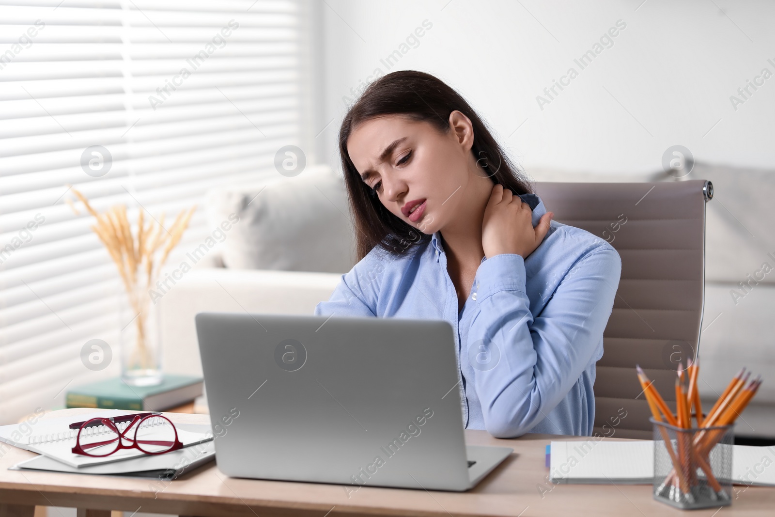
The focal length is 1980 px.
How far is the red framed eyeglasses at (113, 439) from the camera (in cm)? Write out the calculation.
Opposite edges: (72, 449), (182, 443)
Real span parallel to the image plane ≈ 16.5 cm
Apparent span = √((182 − 72)² + (449 − 443)²) = 110 px
Depth = focal length × real span / apparent span = 1980 × 16.5 / 110 = 297.0 cm
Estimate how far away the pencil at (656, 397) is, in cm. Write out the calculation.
Opposite edges: (636, 366), (677, 426)
Real span parallel to the image plane ≈ 9.7 cm
Apparent span = √((677 − 636)² + (426 − 366)²) = 73 px
Depth = focal length × real span / apparent span = 1980 × 9.7 / 73 = 263.1 cm
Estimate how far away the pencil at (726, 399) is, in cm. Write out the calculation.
Opposite edges: (746, 372), (705, 427)
Real span parallel to the image plane ≈ 9.2 cm
Apparent span = √((746 − 705)² + (427 − 372)²) = 69 px
Depth = focal length × real span / apparent span = 1980 × 9.2 / 69 = 264.0 cm
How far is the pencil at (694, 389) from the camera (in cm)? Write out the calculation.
Opposite edges: (691, 365), (697, 427)
Real span parallel to the image plane ≈ 8.4 cm
Apparent span = √((697 − 691)² + (427 − 365)²) = 62 px
Depth = focal length × real span / apparent span = 1980 × 8.4 / 62 = 268.3 cm
